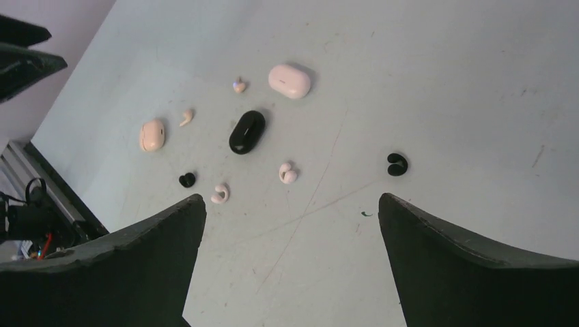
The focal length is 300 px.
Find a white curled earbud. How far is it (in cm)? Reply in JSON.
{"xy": [220, 197], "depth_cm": 41.5}
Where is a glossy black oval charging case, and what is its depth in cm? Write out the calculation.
Pixel: (250, 127)
Opposite edges: (236, 152), (258, 112)
Size in the image = sqrt((258 - 236)**2 + (152 - 112)**2) = 46 px
Physical size ~ 6.5 cm
Depth = focal length * physical size / size in the image = 300 * 6.5 / 46 = 42.4 cm
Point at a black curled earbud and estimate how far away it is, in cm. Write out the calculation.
Pixel: (399, 167)
Opposite edges: (397, 153), (397, 176)
Size in the image = 176 - 153 = 23 px
Physical size ~ 2.6 cm
Depth = focal length * physical size / size in the image = 300 * 2.6 / 23 = 33.9 cm
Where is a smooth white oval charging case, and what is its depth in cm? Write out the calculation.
Pixel: (290, 82)
Opposite edges: (282, 94), (295, 69)
Size in the image = sqrt((295 - 282)**2 + (94 - 69)**2) = 28 px
Physical size ~ 3.9 cm
Depth = focal length * physical size / size in the image = 300 * 3.9 / 28 = 41.8 cm
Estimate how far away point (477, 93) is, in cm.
32.4
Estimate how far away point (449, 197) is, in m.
0.310
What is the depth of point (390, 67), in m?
0.372
